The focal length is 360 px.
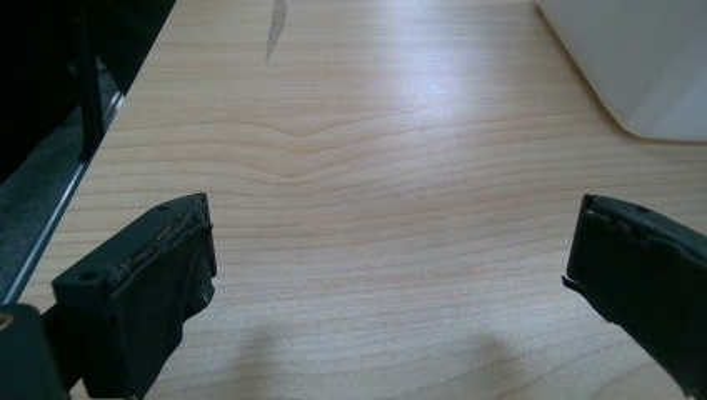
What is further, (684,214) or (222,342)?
(684,214)

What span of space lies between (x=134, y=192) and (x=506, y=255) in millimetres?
149

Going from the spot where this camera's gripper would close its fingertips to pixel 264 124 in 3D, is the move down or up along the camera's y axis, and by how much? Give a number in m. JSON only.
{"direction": "up", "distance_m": 0.044}

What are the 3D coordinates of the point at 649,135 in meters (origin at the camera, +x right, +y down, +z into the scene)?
(0.141, -0.031, 0.171)

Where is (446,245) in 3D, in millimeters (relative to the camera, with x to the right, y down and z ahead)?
(35, 17, 136)

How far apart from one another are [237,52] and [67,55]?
1.146 meters

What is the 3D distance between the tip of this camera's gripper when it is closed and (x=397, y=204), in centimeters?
3.5

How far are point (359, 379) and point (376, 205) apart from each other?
6.5 centimetres

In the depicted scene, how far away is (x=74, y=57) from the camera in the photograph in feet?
3.407

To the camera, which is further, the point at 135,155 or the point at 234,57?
the point at 234,57

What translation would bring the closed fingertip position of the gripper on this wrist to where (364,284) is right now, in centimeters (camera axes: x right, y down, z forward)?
(-0.6, 2.2, 1.2)

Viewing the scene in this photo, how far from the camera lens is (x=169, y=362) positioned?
4.26 inches

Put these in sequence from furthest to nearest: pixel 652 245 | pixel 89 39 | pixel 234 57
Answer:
pixel 89 39, pixel 234 57, pixel 652 245

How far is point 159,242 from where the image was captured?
68mm

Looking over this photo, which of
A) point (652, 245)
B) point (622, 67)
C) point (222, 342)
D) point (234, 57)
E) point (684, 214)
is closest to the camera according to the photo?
point (652, 245)

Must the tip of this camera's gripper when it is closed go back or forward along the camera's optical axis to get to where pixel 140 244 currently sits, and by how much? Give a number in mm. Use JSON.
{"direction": "back", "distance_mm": 50}

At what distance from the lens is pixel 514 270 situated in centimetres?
13.0

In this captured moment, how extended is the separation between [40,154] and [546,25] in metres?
1.232

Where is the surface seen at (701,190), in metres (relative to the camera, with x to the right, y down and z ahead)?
(0.150, -0.004, 0.155)

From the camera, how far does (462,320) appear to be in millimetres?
118

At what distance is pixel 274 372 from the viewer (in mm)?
107

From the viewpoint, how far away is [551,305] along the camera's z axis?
0.400 feet

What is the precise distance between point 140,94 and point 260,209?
105mm

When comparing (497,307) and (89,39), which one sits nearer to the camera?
(497,307)

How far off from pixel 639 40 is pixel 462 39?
0.095 metres

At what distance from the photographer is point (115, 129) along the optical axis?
0.171m

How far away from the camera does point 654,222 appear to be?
0.072 metres
